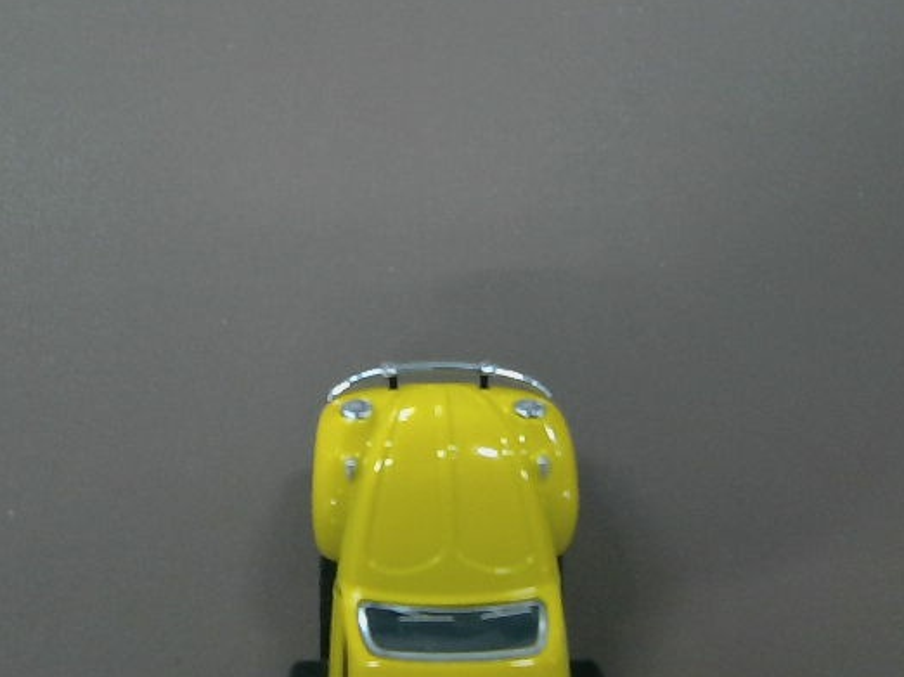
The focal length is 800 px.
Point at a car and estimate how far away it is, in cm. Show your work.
Pixel: (445, 473)
Endpoints: (314, 522), (575, 522)
Apparent size = 575 − 314 = 261 px
Actual size ≈ 4.6 cm
Depth = focal length × actual size / apparent size = 800 × 4.6 / 261 = 14.1 cm
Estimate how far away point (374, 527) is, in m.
0.130
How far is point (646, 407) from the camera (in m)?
0.188
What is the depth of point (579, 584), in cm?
17.5
